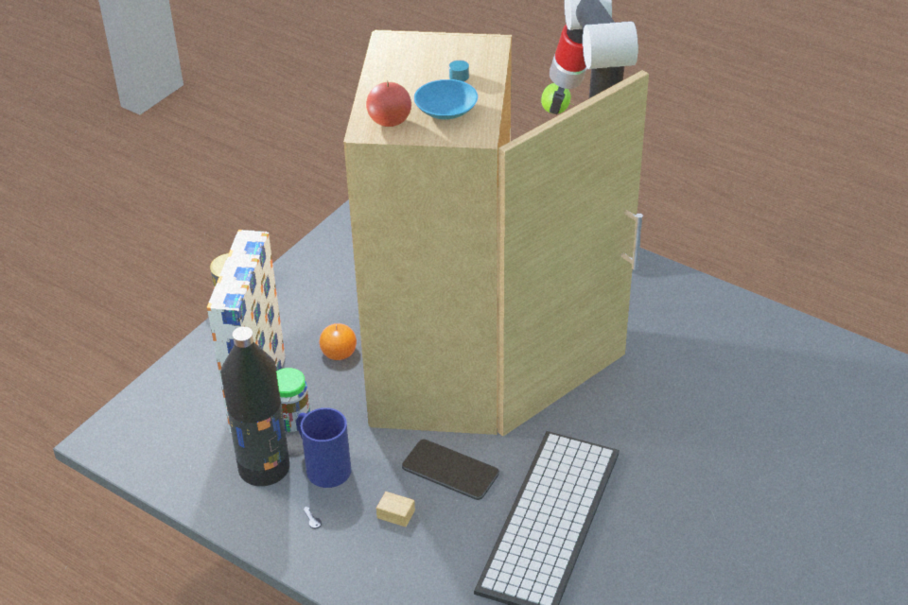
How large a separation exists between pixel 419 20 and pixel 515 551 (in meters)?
3.028

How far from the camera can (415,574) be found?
2.258m

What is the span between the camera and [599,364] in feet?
8.423

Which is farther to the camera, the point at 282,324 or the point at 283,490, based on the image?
the point at 282,324

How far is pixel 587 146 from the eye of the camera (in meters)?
2.198

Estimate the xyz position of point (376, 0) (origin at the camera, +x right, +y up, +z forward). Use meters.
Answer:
(-0.273, 1.069, 5.061)

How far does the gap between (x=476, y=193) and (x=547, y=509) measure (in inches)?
21.73

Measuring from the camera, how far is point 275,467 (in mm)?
2381

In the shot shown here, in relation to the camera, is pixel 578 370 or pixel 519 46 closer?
pixel 578 370

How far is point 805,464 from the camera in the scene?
2.412 meters

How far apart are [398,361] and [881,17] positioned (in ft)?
10.382

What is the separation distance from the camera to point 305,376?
2590 millimetres

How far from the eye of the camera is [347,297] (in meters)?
2.748

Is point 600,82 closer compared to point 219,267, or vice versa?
point 600,82

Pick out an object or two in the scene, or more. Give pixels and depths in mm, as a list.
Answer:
- bowl (445, 98): 2160 mm
- keyboard (548, 523): 2307 mm

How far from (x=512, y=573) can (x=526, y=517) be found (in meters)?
0.112

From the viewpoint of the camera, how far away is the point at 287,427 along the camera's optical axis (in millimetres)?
2476

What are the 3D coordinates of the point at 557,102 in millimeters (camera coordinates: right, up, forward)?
(212, 410, 2935)
